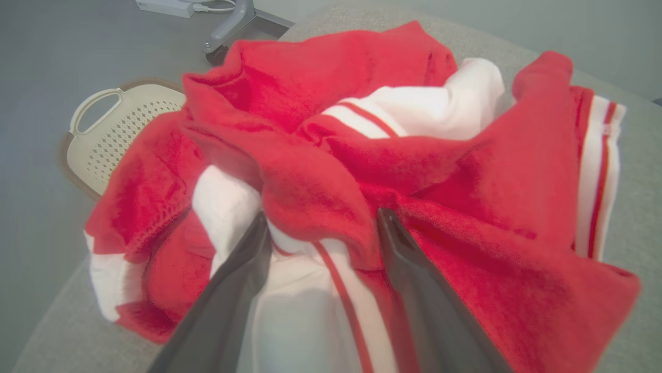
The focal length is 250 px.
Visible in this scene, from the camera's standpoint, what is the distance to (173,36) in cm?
75.4

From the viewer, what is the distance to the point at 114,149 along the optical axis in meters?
0.49

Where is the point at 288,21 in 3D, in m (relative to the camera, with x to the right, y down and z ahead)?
(-0.118, -0.482, 0.680)

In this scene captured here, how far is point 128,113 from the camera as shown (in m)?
0.50

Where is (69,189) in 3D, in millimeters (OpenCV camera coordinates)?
(-545, -20, 503)

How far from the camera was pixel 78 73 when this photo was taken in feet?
2.20

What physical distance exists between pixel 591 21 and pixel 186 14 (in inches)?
40.54

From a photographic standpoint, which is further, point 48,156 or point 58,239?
point 48,156

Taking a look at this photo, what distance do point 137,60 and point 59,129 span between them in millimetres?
274

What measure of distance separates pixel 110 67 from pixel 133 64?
62 millimetres

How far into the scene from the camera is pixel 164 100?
484mm

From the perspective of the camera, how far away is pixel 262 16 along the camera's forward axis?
2.311ft

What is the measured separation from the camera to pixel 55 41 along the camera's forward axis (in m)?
0.72

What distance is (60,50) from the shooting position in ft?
2.32

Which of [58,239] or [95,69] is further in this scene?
[95,69]

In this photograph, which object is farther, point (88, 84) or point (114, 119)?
point (88, 84)

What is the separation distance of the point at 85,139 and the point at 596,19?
89.2 cm

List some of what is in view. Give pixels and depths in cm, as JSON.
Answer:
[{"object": "floor", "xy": [62, 52], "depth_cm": 70.4}]
